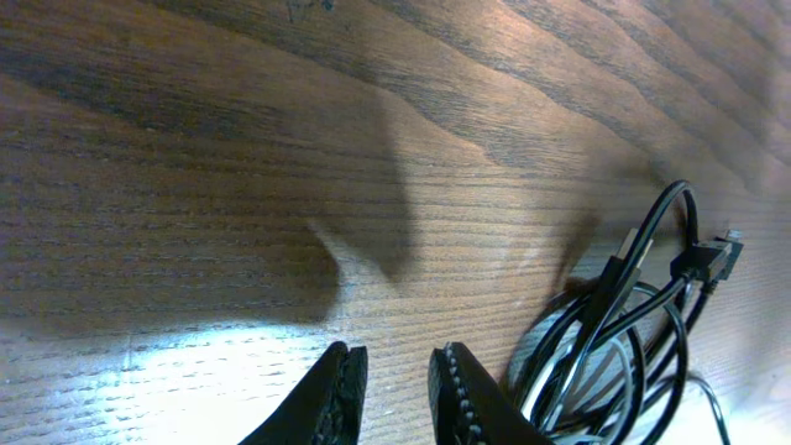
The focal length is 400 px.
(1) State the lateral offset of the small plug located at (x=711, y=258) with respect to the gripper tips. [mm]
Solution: I need to move sideways to line up with the small plug located at (x=711, y=258), and the move is 131 millimeters right.
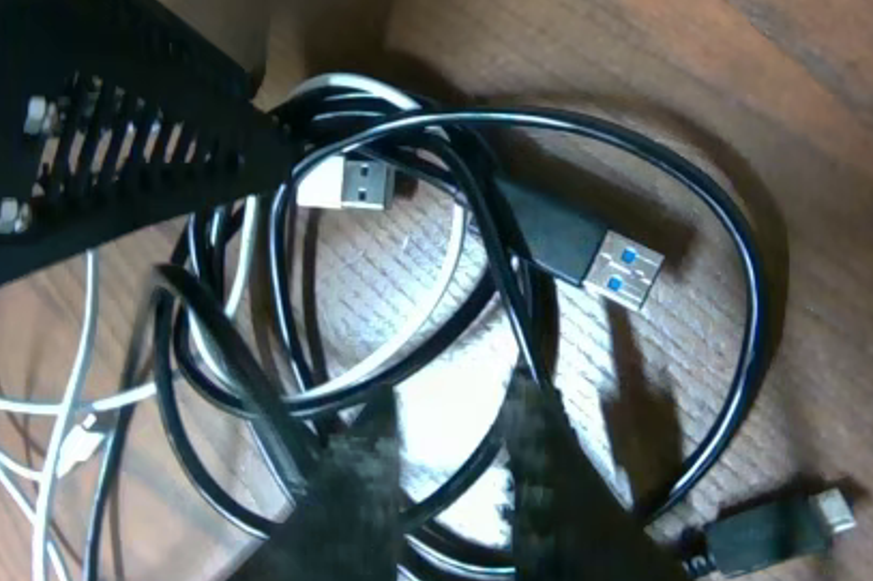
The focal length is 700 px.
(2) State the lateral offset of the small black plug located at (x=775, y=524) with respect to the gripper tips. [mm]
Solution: I need to move sideways to line up with the small black plug located at (x=775, y=524), and the move is 65 millimeters right.
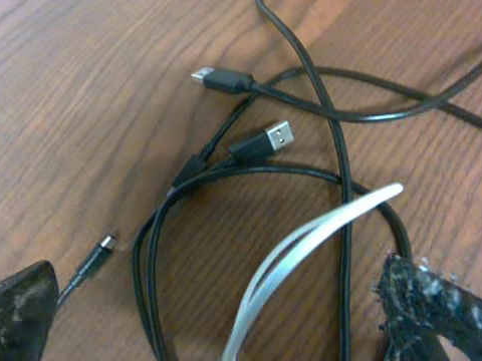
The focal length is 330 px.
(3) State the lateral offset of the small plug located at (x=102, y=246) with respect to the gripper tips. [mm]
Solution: I need to move sideways to line up with the small plug located at (x=102, y=246), and the move is 60 millimeters left.
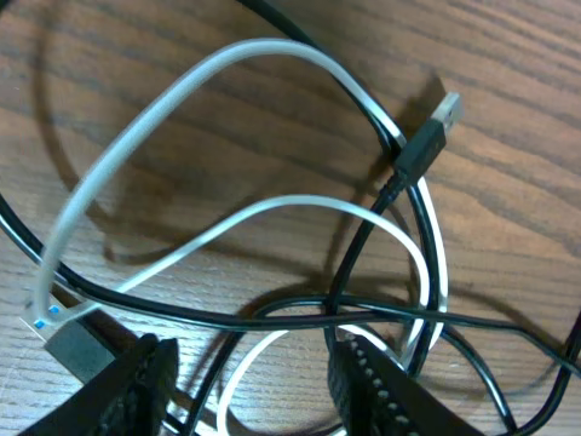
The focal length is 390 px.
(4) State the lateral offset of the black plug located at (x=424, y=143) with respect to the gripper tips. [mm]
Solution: I need to move sideways to line up with the black plug located at (x=424, y=143), and the move is 60 millimeters right.
